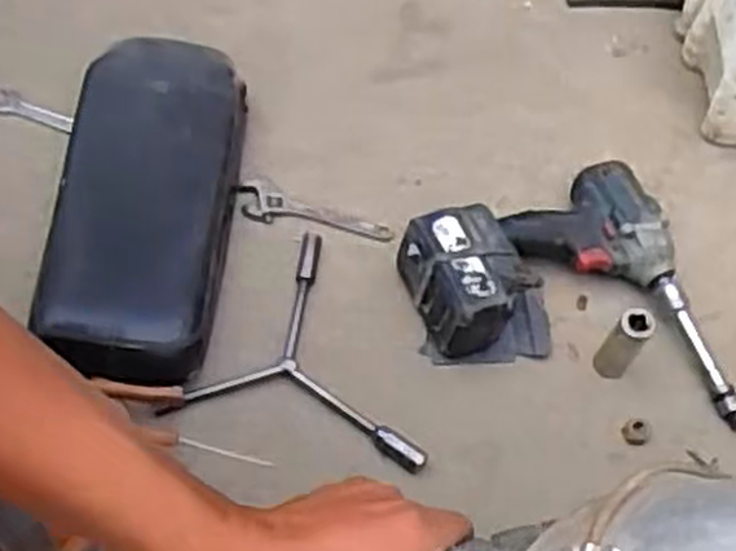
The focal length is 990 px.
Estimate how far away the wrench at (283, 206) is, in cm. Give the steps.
Opposite edges: (237, 186), (388, 241)
True size across the view ~ 14.8 cm
Apparent size = sqrt((388 - 237)**2 + (241 - 186)**2) = 161 px
Distance = focal length * true size / apparent size = 990 * 14.8 / 161 = 91.0 cm
